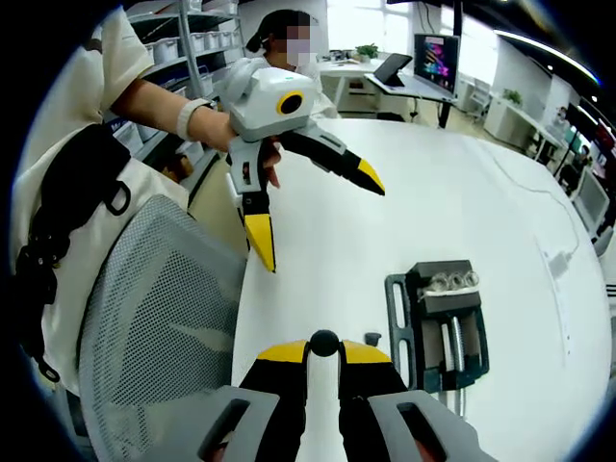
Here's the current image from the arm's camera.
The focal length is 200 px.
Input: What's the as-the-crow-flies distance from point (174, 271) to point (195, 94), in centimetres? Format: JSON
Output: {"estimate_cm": 201.1}
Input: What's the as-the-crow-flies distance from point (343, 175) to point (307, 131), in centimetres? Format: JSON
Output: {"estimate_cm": 6.6}
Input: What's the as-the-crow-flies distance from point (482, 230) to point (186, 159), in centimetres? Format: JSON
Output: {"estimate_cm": 196.7}
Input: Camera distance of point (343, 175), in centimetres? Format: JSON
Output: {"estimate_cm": 22.7}
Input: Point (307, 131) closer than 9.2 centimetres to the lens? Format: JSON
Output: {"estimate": false}
